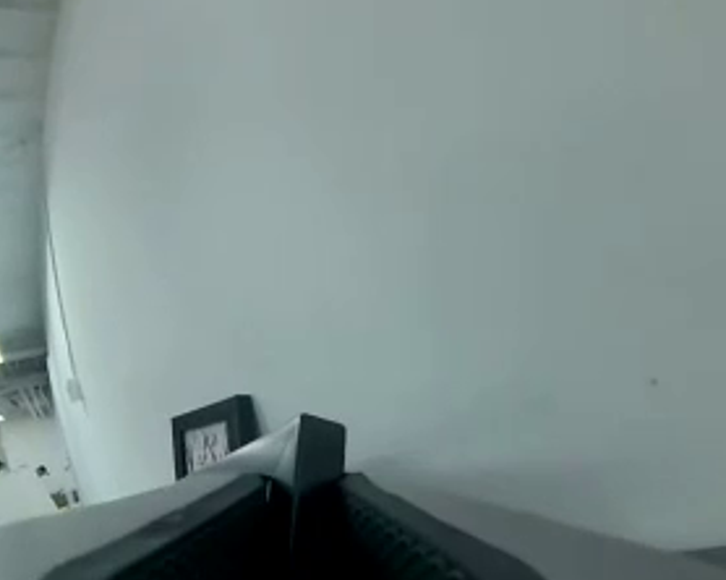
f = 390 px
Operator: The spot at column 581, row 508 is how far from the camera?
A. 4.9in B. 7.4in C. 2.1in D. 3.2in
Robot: A
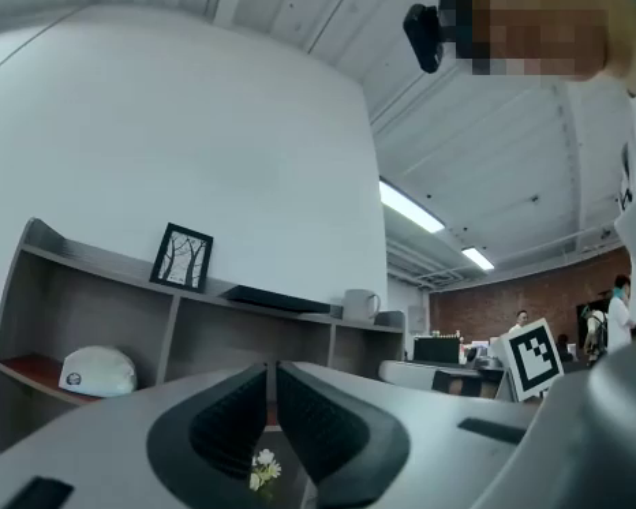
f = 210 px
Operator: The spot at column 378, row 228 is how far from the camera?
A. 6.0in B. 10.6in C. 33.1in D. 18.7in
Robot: C
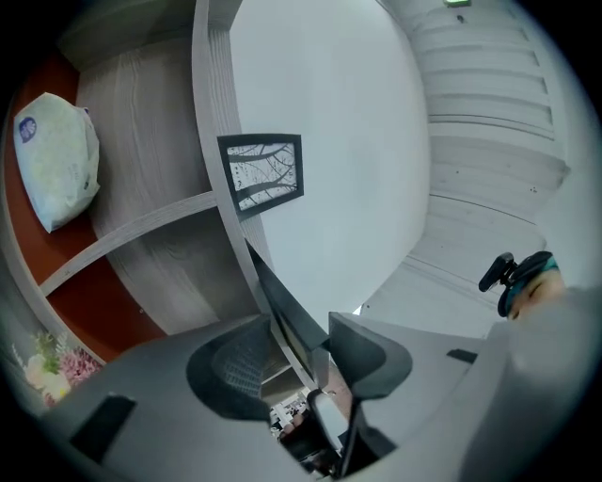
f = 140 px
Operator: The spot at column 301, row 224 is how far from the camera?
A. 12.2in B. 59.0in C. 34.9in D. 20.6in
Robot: A
